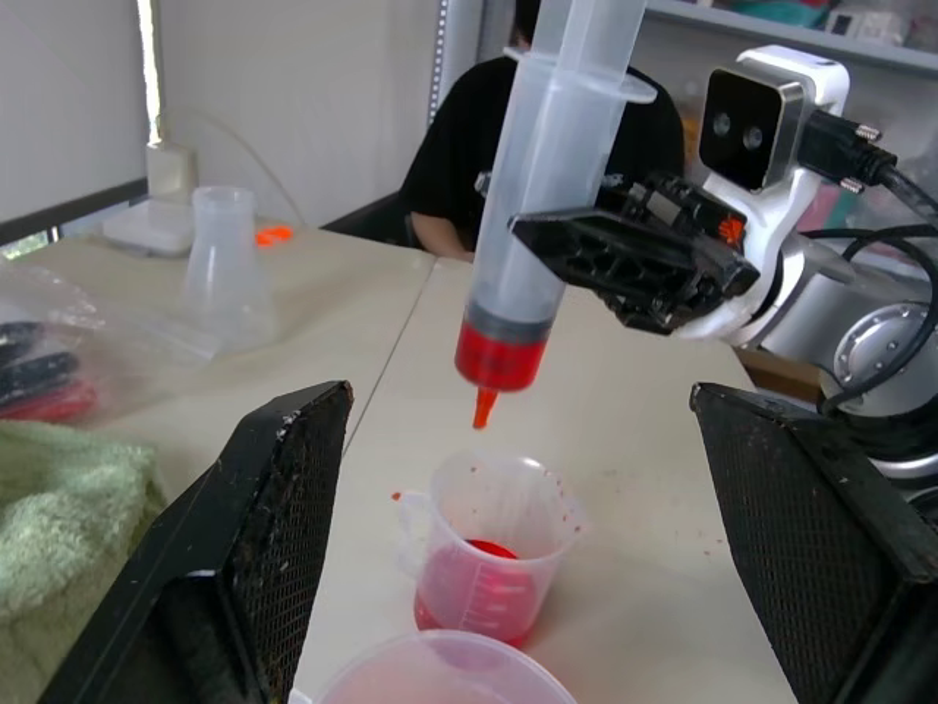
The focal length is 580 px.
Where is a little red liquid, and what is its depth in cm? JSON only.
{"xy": [506, 597], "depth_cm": 27.8}
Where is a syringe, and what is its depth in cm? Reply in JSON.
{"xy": [572, 91], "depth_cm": 19.3}
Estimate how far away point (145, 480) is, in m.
0.321
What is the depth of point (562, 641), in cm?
32.4
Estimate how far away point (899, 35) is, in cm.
133.2
